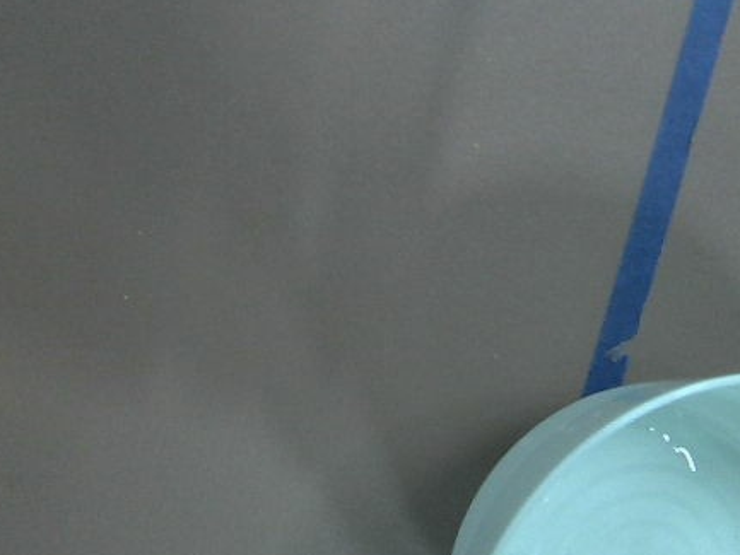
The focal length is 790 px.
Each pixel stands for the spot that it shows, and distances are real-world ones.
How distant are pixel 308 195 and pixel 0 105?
0.235 ft

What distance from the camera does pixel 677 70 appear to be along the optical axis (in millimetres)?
193

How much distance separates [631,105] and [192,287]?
0.116 metres

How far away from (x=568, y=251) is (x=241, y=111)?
0.087m

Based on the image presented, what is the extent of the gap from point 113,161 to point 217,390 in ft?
0.196

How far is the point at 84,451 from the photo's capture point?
196 mm

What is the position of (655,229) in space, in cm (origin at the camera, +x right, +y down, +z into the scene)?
(7.3, -1.2, 19.9)

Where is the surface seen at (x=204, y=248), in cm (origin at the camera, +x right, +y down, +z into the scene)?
(-3.9, -0.7, 19.0)

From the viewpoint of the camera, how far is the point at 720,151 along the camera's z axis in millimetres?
197

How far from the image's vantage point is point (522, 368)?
0.662 ft

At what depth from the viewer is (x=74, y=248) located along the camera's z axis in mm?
188

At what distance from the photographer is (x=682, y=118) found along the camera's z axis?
195 mm

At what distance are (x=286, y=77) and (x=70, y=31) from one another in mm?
49

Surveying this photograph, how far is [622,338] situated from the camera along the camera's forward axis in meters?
0.203

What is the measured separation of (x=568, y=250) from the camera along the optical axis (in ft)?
0.649

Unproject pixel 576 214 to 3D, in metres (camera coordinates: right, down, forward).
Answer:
(0.052, -0.016, 0.197)

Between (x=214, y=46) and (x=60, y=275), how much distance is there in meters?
0.064

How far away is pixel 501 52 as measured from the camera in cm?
18.8
